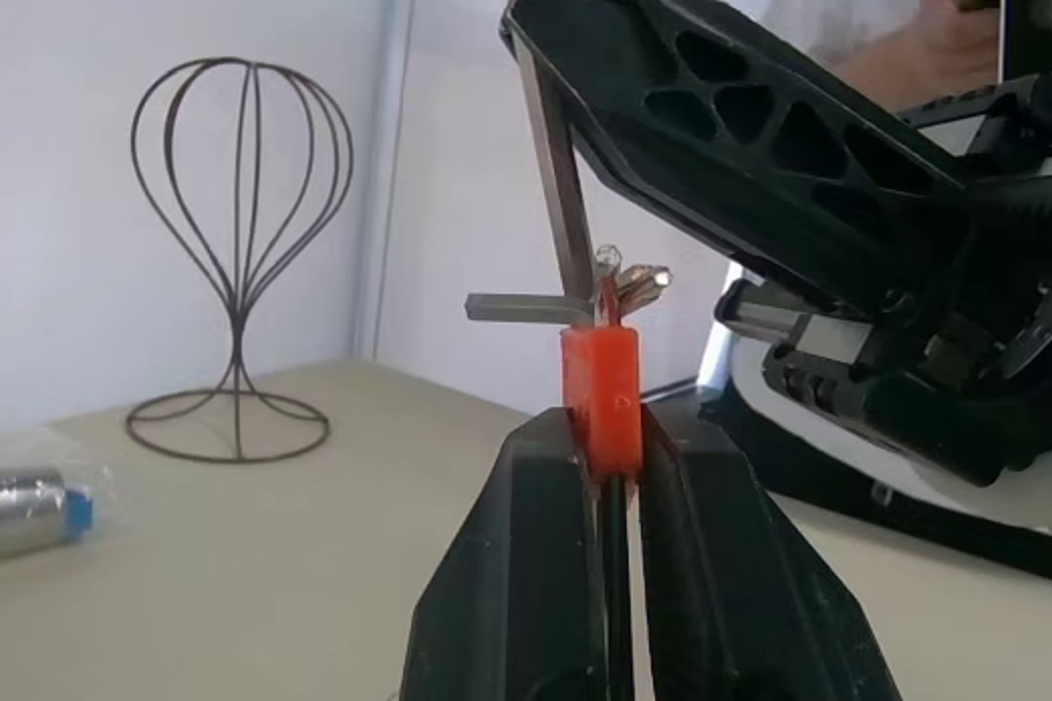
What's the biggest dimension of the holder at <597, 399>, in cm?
1.7 centimetres

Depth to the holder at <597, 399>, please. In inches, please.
3.6 inches

